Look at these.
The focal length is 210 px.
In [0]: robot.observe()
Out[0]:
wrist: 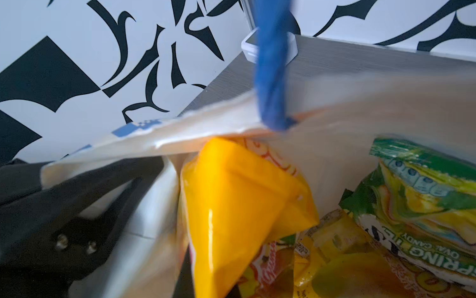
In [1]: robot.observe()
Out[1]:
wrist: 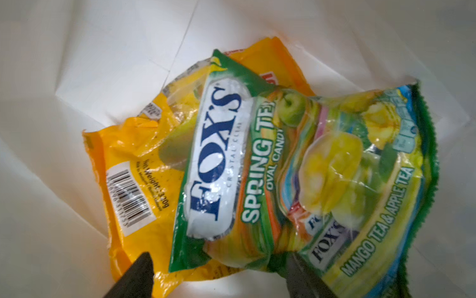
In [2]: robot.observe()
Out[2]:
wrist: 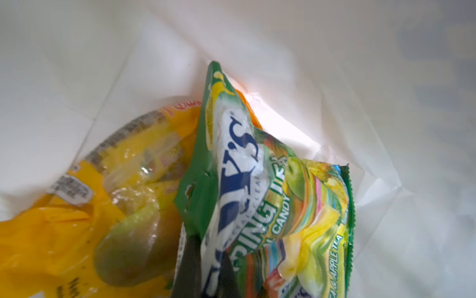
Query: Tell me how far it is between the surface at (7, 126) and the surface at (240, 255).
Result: 17.1 cm
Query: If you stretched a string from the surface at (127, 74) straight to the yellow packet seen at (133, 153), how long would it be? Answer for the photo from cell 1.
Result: 6.6 cm
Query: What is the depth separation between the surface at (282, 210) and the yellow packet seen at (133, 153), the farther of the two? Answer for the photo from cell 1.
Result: 2.7 cm
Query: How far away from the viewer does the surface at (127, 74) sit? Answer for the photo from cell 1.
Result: 16.9 cm
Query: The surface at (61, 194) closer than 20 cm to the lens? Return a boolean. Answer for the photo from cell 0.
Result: true
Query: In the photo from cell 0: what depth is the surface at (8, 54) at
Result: 36.1 cm
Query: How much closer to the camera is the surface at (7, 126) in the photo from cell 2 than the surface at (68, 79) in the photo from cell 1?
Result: 3.2 cm
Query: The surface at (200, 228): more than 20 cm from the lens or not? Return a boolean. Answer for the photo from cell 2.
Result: false
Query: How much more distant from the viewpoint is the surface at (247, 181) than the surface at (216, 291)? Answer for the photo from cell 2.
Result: 2.5 cm
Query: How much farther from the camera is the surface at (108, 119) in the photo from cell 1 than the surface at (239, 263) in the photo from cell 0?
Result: 9.5 cm
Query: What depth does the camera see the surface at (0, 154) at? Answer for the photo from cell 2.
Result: 12.4 cm
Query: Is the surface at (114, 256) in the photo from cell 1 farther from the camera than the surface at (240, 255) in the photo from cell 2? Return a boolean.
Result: true
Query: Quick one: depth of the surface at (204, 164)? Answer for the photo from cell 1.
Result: 11.8 cm
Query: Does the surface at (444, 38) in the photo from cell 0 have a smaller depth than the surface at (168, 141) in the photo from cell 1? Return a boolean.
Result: false
